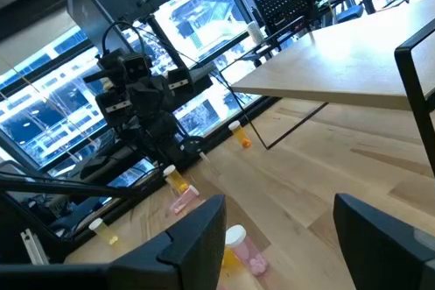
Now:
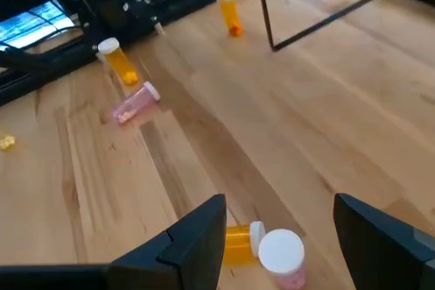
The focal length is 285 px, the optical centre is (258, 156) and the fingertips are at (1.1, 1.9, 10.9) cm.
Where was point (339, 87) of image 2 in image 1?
[302, 159]
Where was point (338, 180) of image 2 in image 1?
[295, 211]
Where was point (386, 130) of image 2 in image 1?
[326, 175]
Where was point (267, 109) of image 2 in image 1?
[259, 183]
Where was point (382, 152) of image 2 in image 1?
[322, 188]
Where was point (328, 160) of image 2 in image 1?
[291, 202]
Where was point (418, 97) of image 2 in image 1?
[349, 151]
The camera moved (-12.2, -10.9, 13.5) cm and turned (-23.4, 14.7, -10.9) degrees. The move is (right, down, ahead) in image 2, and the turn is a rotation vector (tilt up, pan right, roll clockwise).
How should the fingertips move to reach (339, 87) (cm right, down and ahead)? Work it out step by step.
Match in image 1: (302, 159)
Lens distortion: small
Without the rotation = (302, 159) rotated by (23.4, -14.7, 10.9) degrees = (239, 39)
Shift in x = 239 - 339 = -100 px
Pixels from centre = 239 - 258 = -19 px
Depth = (focal length × move right - pixels from centre × move ahead) / shift = (285 × (-12.2) - (-19) × 13.5) / (-100) = (-3477 - (-256.5)) / (-100) = -3220.5 / (-100) = 32.2 cm
Right of the camera = (x - centre x) × depth / focal length = (339 - 258) × 32.2 / 285 = 9.2 cm
Down from the camera = (y - centre y) × depth / focal length = (87 - 156) × 32.2 / 285 = -7.8 cm
From the fingertips = (right, down, depth) - fingertips = (9.2, -7.8, 32.2) - (1.1, 1.9, 10.9) = (8.1, -9.7, 21.3) cm
Between the fingers? no
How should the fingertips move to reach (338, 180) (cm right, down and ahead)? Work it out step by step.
Match in image 1: (295, 211)
Lens distortion: small
Without the rotation = (295, 211) rotated by (23.4, -14.7, 10.9) degrees = (221, 92)
Shift in x = 221 - 338 = -117 px
Pixels from centre = 221 - 258 = -37 px
Depth = (focal length × move right - pixels from centre × move ahead) / shift = (285 × (-12.2) - (-37) × 13.5) / (-117) = (-3477 - (-499.5)) / (-117) = -2977.5 / (-117) = 25.4 cm
Right of the camera = (x - centre x) × depth / focal length = (338 - 258) × 25.4 / 285 = 7.1 cm
Down from the camera = (y - centre y) × depth / focal length = (180 - 156) × 25.4 / 285 = 2.1 cm
From the fingertips = (right, down, depth) - fingertips = (7.1, 2.1, 25.4) - (1.1, 1.9, 10.9) = (6.0, 0.2, 14.5) cm
Between the fingers? no
